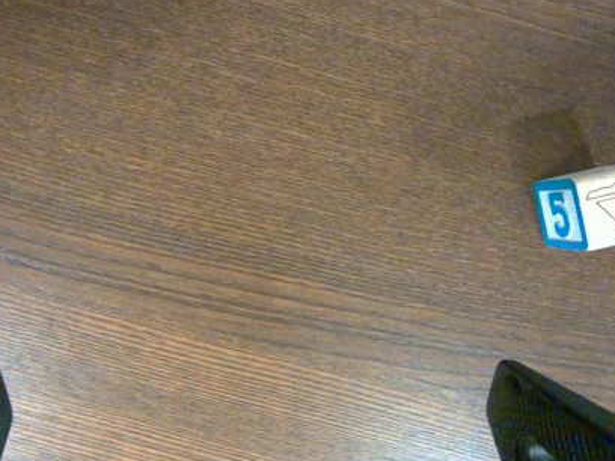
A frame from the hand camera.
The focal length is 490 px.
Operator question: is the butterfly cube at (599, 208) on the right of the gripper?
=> Yes.
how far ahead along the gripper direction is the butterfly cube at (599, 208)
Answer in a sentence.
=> The forward distance from the fingertips along the gripper's axis to the butterfly cube at (599, 208) is 10.5 centimetres.
